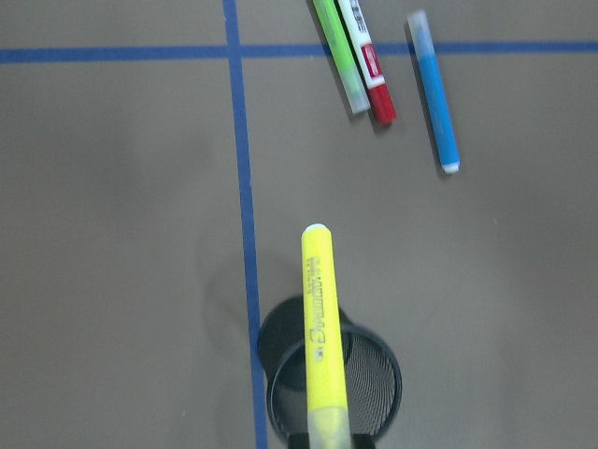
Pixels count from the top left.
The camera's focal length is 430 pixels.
Say whether the spot at (334, 75) is located less than 50 cm from the camera that shot this. Reply YES or NO. -> YES
Out of the spot at (40, 186) and the spot at (570, 390), which is closer in? -> the spot at (40, 186)
So how far away from us is the spot at (569, 27) in this picture? Use centimeters. A rough figure will do. -> 40 cm
What's the difference between how far the spot at (431, 380) is and how far the spot at (94, 334) is from the camera? Use centimeters. A rough figure will do. -> 6 cm
